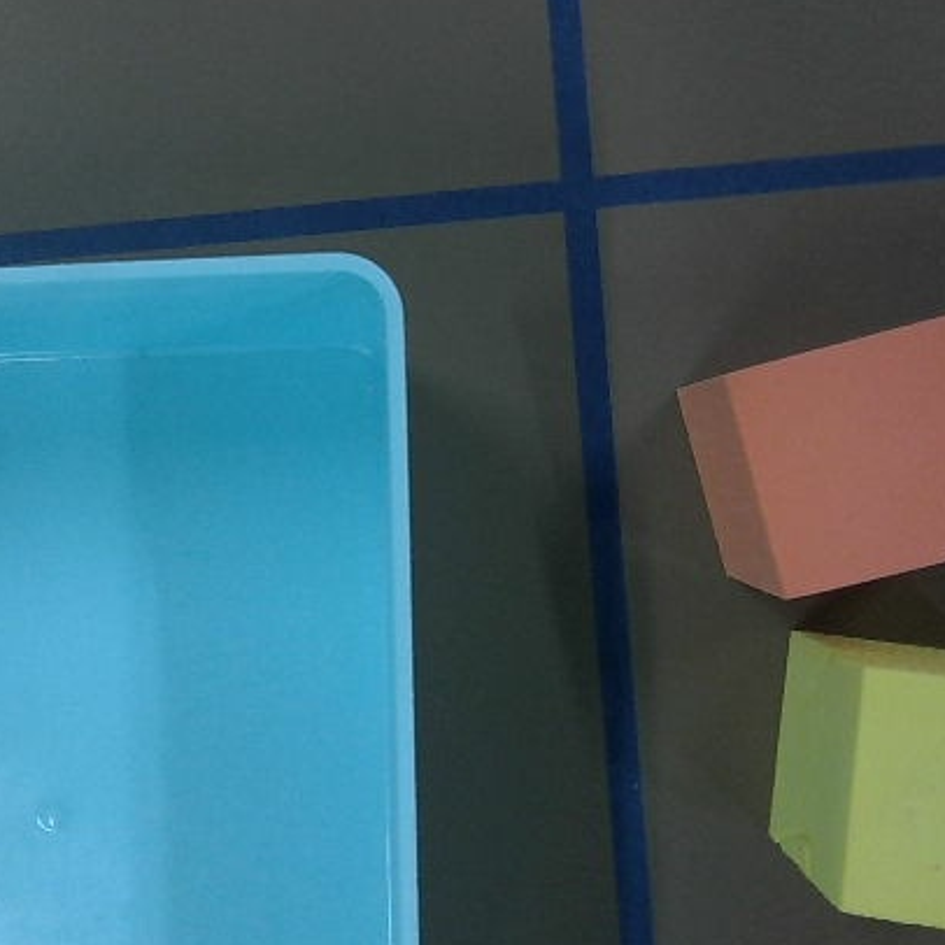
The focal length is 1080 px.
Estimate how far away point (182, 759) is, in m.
0.354
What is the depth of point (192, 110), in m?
0.358
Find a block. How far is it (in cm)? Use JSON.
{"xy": [850, 462], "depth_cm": 28.1}
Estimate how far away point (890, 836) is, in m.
0.279
